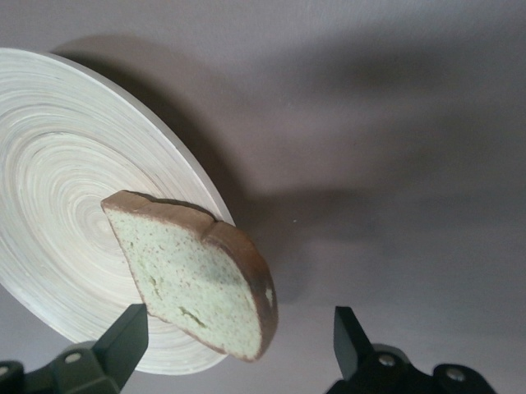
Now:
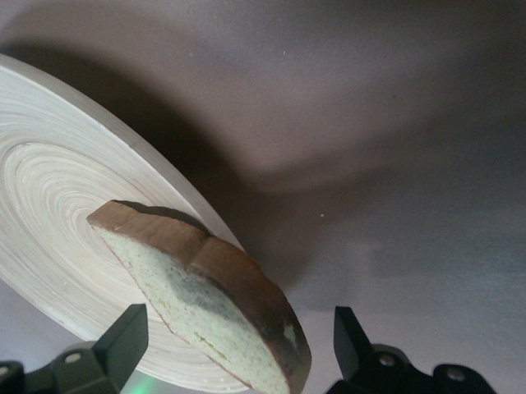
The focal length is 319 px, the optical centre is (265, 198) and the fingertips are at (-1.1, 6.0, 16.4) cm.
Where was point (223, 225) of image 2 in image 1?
[228, 214]
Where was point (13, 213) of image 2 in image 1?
[13, 192]
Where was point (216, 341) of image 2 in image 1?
[202, 309]
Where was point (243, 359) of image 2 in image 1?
[225, 321]
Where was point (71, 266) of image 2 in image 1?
[53, 249]
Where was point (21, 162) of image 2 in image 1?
[44, 148]
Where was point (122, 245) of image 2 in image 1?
[135, 225]
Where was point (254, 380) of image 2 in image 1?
[229, 342]
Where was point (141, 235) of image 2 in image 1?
[162, 216]
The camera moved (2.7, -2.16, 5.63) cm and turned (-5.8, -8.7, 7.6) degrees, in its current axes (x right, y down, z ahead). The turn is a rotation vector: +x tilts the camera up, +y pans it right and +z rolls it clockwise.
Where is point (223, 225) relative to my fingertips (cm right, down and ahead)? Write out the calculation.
Match in image 1: (228, 214)
Lens distortion: small
Corrected for the turn = (228, 214) rotated by (5.8, 8.7, -7.6) degrees = (277, 183)
Disparity in x = 277 - 223 = 54 px
Pixels from centre = 277 - 265 = 12 px
Depth = (focal length · move right - pixels from centre · move ahead) / disparity = (319 · 2.7 - 12 · 5.63) / 54 = (861.3 - 67.56) / 54 = 793.74 / 54 = 14.7 cm
Right of the camera = (x - centre x) · depth / focal length = (223 - 265) · 14.7 / 319 = -1.9 cm
Down from the camera = (y - centre y) · depth / focal length = (225 - 198) · 14.7 / 319 = 1.2 cm
From the fingertips = (right, down, depth) - fingertips = (-1.9, 1.2, 14.7) - (-1.1, 6.0, 16.4) = (-0.8, -4.8, -1.7) cm
Between the fingers? no
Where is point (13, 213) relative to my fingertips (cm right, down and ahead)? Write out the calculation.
Match in image 1: (13, 192)
Lens distortion: small
Corrected for the turn = (13, 192) rotated by (5.8, 8.7, -7.6) degrees = (82, 189)
Disparity in x = 82 - 13 = 69 px
Pixels from centre = 82 - 265 = -183 px
Depth = (focal length · move right - pixels from centre · move ahead) / disparity = (319 · 2.7 - (-183) · 5.63) / 69 = (861.3 - (-1030.29)) / 69 = 1891.59 / 69 = 27.4 cm
Right of the camera ≈ -21.9 cm
Down from the camera ≈ 1.3 cm
From the fingertips = (right, down, depth) - fingertips = (-21.9, 1.3, 27.4) - (-1.1, 6.0, 16.4) = (-20.8, -4.7, 11.0) cm
Between the fingers? no
